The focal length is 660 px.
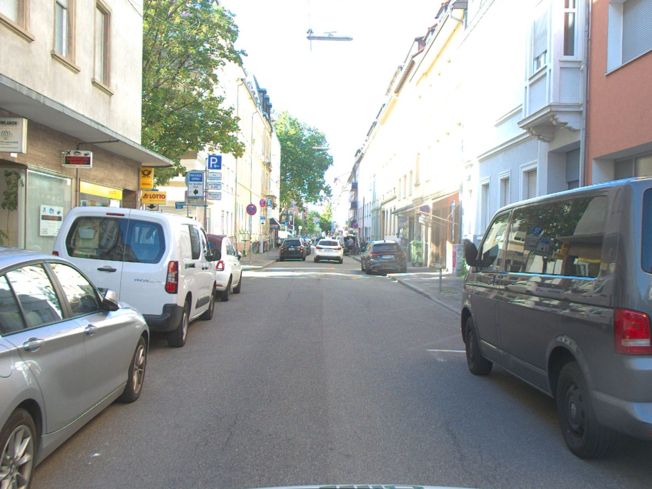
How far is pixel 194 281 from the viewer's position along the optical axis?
9335 mm

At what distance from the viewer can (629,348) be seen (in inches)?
165

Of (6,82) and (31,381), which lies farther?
(6,82)

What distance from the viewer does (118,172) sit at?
1921 centimetres

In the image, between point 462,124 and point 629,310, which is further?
point 462,124

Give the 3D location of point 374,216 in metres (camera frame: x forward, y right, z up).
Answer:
(67.22, 4.97, 2.77)

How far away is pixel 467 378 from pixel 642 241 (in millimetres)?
3642

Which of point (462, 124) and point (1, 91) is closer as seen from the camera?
point (1, 91)

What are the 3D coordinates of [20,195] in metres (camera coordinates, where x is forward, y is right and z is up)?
(13.46, -6.19, 0.95)

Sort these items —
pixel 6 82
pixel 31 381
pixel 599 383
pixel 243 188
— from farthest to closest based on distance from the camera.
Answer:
pixel 243 188 → pixel 6 82 → pixel 599 383 → pixel 31 381

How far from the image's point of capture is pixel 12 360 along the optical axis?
350 cm

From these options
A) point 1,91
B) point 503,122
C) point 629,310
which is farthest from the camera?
point 503,122

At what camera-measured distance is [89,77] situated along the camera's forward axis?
16869 mm

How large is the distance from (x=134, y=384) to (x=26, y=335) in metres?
2.32

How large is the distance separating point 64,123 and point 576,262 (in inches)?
471

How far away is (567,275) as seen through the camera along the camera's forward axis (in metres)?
5.09

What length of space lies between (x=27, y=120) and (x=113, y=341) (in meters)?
8.19

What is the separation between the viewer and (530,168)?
18398mm

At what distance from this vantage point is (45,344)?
3.97 m

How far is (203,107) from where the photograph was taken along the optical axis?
29838 millimetres

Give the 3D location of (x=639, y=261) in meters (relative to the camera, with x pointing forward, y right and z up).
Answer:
(4.07, 1.96, -0.10)

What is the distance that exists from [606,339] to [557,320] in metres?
0.68

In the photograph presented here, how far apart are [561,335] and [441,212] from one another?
26709 millimetres
